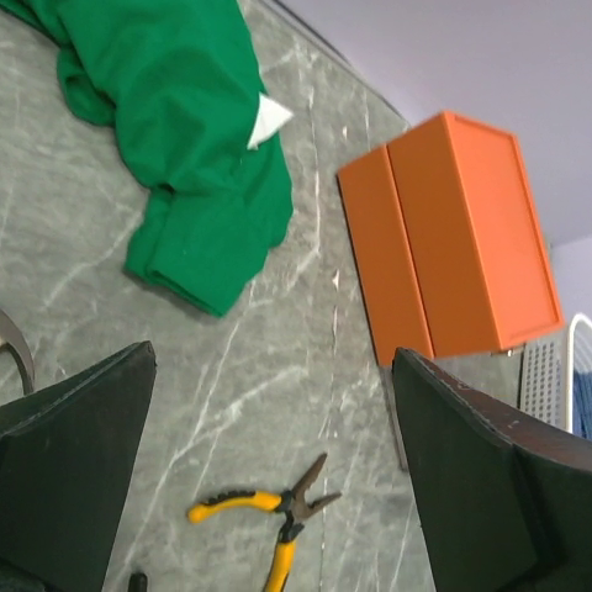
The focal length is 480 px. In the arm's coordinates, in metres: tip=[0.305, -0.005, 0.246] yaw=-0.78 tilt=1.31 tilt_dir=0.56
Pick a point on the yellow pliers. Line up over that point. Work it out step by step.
Yellow pliers: pixel (289, 502)
Spot straight below the gripper: (55, 412)
Offset right in the picture: about 0.198 m
Offset up in the picture: about -0.060 m
Picture right, in the arm's axes = (cos(yaw), sin(yaw)) = (cos(-0.78), sin(-0.78)) = (0.711, -0.703)
Picture up, in the arm's axes = (-sin(yaw), cos(yaw)) = (0.703, 0.711)
Move = offset right * picture right + offset up * picture up = 0.198 * (0.711, -0.703) + (-0.060) * (0.703, 0.711) = (0.099, -0.182) m
New position = tip + move = (0.305, -0.005) + (0.099, -0.182) = (0.404, -0.187) m
Length of the move = sqrt(0.099^2 + (-0.182)^2) = 0.207 m
Lined up before the move (within 0.02 m)? 0.207 >= 0.02, so no
